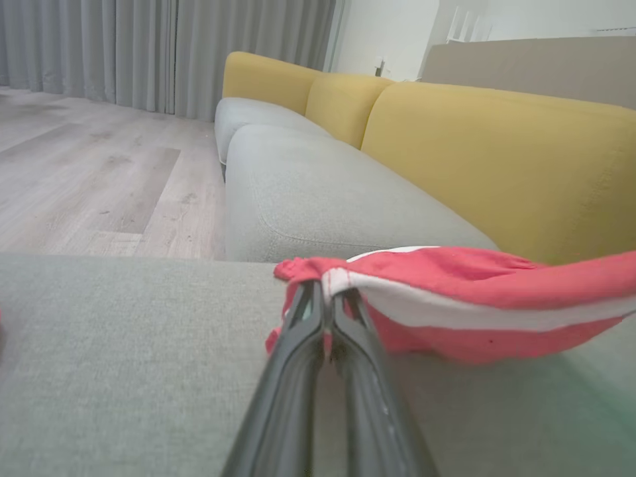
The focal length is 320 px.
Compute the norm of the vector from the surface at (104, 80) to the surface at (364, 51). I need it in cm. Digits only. 234
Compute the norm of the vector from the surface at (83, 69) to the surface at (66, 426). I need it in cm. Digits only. 374
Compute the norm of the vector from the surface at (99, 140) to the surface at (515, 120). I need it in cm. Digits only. 211
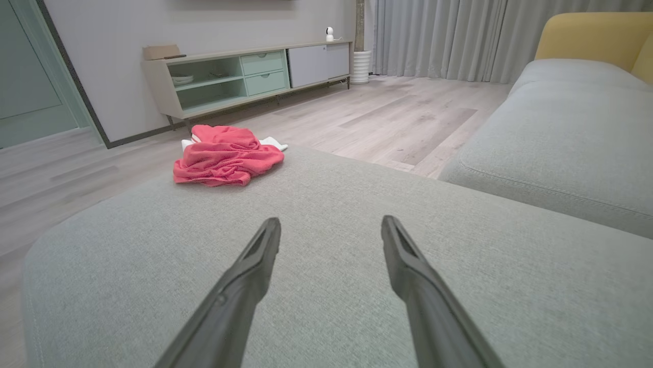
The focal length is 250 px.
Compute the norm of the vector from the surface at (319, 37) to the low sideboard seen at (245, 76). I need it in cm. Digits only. 131
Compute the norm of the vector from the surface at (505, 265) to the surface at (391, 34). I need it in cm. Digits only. 403
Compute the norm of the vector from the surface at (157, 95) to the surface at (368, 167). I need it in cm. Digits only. 198
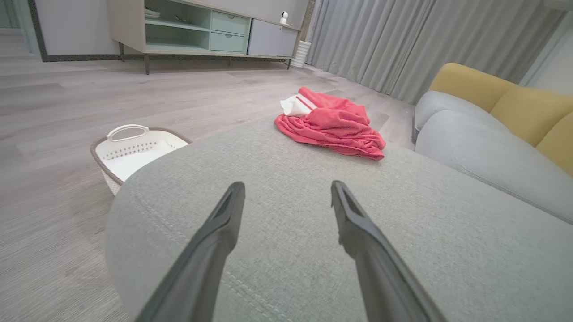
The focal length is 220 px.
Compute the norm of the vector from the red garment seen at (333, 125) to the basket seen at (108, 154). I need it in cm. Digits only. 68
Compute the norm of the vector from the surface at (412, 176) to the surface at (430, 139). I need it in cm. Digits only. 83
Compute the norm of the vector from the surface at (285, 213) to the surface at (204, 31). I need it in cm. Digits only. 201
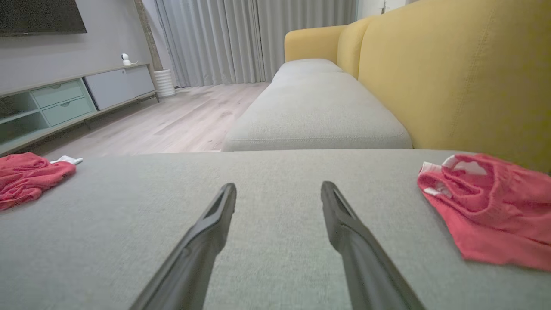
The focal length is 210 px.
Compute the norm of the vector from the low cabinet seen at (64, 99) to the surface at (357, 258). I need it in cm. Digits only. 252
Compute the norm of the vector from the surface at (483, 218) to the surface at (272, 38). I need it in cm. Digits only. 367
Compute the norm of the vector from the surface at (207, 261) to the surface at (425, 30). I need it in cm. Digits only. 79
